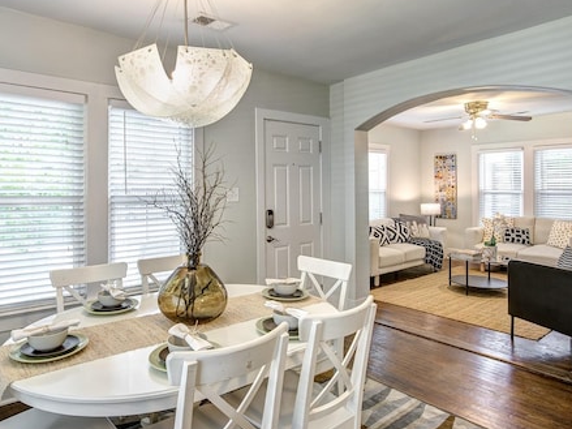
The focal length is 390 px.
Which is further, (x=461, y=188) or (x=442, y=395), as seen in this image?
(x=461, y=188)

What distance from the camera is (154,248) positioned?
10.5 feet

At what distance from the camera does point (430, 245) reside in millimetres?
6842

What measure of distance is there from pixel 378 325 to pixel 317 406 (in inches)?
100

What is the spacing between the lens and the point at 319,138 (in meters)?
4.49

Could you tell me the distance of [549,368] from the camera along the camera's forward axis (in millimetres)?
3279

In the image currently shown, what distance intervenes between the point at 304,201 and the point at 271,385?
3.12 metres

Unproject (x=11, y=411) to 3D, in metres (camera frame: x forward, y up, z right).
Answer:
(2.43, -1.25, -1.75)

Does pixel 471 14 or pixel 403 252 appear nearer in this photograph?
pixel 471 14

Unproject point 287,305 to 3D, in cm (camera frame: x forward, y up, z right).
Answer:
(225, -51, 0)

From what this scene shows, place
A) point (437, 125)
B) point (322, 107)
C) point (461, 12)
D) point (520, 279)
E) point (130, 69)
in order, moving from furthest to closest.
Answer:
point (437, 125), point (322, 107), point (520, 279), point (461, 12), point (130, 69)

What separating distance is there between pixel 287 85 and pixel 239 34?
48.7 inches

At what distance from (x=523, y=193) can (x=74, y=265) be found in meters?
7.13

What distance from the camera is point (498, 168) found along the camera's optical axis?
745 centimetres

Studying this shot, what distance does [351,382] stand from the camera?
1742mm

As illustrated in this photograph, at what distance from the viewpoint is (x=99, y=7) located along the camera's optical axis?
2.39m

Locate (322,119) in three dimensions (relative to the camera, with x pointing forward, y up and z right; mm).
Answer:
(4499, 1094, 403)

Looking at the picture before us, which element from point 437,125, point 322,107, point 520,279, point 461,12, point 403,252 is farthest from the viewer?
point 437,125

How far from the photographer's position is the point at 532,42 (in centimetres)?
308

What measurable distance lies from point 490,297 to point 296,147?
3166 millimetres

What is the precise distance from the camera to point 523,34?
3115mm

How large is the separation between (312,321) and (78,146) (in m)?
2.24
